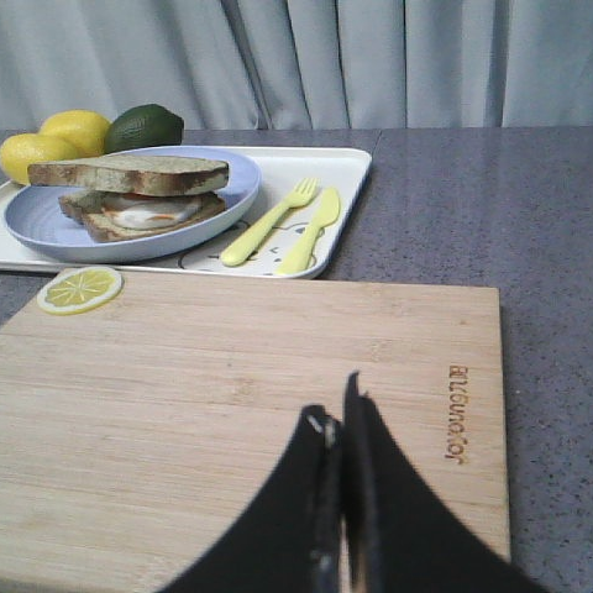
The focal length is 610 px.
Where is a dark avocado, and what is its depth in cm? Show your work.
Position in the image: (143, 127)
Endpoints: (109, 131), (183, 121)
Size in pixels = sqrt((183 - 109)**2 + (131 - 121)**2) = 75 px
Real size ~ 7.8 cm
Depth = focal length * real size / size in pixels = 610 * 7.8 / 75 = 63.4 cm
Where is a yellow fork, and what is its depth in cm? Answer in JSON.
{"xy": [267, 222], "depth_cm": 53.0}
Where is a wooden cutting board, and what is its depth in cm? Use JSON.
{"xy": [222, 370], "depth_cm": 36.0}
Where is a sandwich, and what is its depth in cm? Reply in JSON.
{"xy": [136, 206], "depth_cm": 50.1}
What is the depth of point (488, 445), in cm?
29.6
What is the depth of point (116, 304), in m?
0.429
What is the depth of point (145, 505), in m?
0.283
